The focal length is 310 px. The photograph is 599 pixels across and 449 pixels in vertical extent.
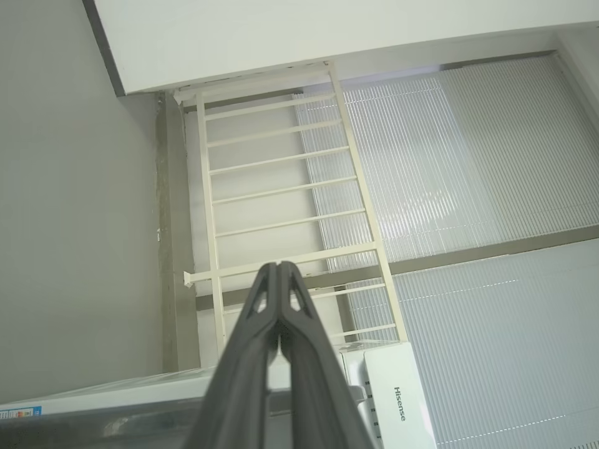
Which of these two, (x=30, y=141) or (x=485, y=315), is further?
(x=485, y=315)

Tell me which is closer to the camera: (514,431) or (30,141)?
(30,141)

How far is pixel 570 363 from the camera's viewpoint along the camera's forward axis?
4.039 feet

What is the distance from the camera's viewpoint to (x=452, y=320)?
50.83 inches

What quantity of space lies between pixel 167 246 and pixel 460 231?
4.322ft

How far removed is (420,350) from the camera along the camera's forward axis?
1248mm

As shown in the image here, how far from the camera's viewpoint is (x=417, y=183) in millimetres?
1514

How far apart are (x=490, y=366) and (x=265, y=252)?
1.07 metres

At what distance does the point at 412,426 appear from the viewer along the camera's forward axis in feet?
1.60

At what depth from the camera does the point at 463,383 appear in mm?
1208

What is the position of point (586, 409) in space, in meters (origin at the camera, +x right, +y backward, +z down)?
(1.180, -1.172, 0.757)

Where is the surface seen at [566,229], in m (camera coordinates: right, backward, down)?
(1.261, -1.429, 0.025)

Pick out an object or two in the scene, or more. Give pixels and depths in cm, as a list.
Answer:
- cream railing (287, 186): 151.1 cm

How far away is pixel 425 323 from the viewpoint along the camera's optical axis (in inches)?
50.67

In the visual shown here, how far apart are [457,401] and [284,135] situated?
1447 millimetres

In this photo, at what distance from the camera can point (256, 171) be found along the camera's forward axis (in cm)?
153.5

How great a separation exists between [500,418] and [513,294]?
51.5 centimetres
